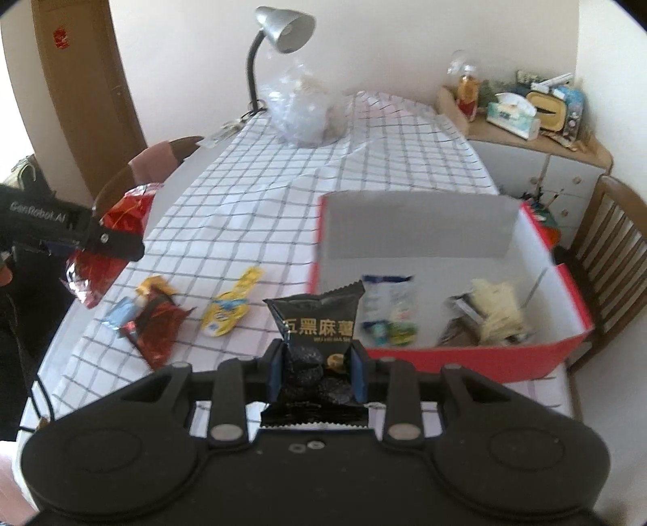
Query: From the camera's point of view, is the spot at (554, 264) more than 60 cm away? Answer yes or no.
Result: No.
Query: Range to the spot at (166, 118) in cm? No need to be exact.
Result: 108 cm.
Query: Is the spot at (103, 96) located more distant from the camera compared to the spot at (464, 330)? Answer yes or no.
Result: Yes.
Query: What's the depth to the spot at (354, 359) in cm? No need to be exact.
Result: 12 cm.
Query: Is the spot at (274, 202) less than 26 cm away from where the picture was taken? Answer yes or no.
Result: No.
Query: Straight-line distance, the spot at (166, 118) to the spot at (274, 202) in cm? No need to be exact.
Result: 97 cm.
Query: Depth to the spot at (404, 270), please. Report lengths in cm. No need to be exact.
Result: 41 cm.
